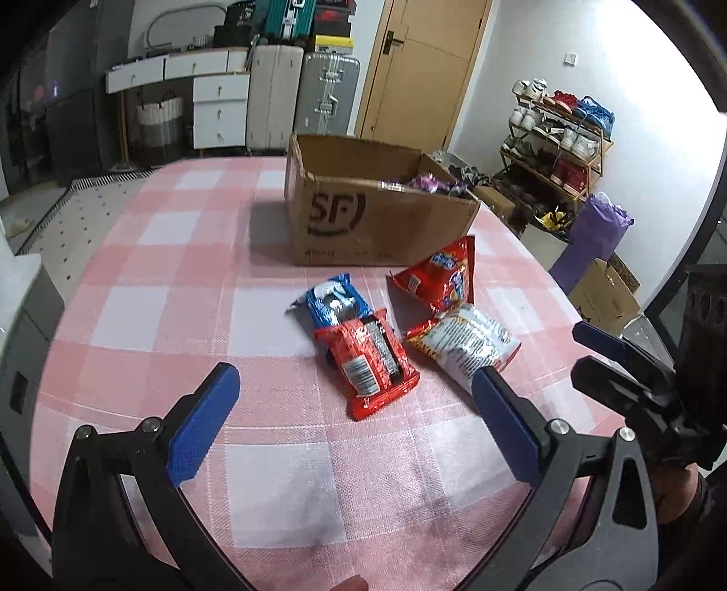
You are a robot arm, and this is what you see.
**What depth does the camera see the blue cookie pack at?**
249 millimetres

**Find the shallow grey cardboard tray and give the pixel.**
I can't see the shallow grey cardboard tray here.

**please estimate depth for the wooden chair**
I can't see the wooden chair here.

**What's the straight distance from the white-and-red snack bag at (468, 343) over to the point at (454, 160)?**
2731 millimetres

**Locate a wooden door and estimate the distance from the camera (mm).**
(427, 68), 1891 millimetres

